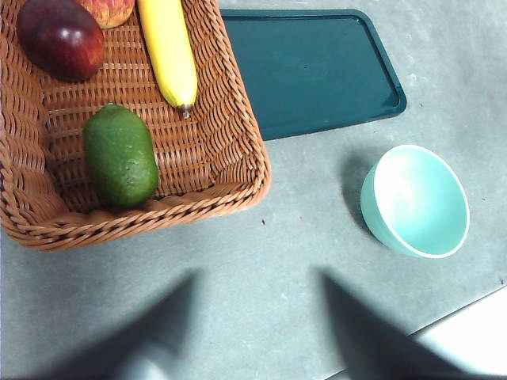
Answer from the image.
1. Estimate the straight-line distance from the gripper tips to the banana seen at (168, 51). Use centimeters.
27.1 centimeters
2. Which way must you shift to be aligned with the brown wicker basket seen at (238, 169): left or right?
Left
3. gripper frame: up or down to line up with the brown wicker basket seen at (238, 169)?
Down
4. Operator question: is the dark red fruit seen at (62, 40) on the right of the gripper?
No
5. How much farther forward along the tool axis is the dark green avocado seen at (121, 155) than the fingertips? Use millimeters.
158 millimeters
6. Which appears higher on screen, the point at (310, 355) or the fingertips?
The fingertips
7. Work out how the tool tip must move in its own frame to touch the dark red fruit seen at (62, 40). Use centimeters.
Left 15.2 centimeters; up 8.2 centimeters; forward 19.6 centimeters
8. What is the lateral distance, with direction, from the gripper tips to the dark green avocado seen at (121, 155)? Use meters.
Left 0.105 meters
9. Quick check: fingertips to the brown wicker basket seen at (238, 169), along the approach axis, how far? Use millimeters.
199 millimeters
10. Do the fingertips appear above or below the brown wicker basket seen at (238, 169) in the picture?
Below
